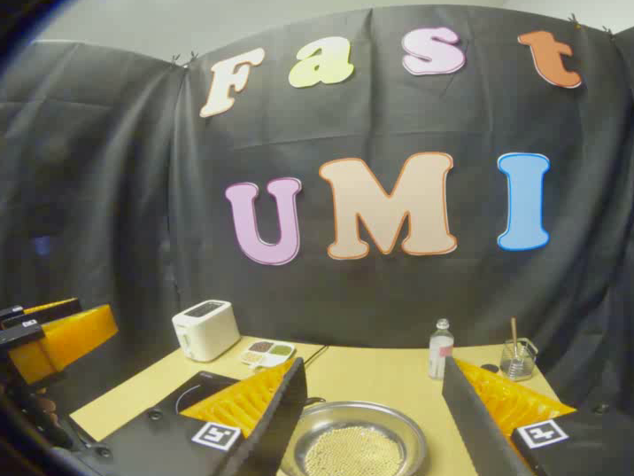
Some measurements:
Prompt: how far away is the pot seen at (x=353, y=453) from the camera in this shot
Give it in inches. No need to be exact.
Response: roughly 16 in

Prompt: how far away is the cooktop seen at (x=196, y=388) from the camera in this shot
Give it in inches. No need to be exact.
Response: roughly 21 in

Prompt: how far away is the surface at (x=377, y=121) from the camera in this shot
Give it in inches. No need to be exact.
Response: roughly 29 in

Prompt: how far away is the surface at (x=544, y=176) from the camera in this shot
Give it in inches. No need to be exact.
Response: roughly 24 in

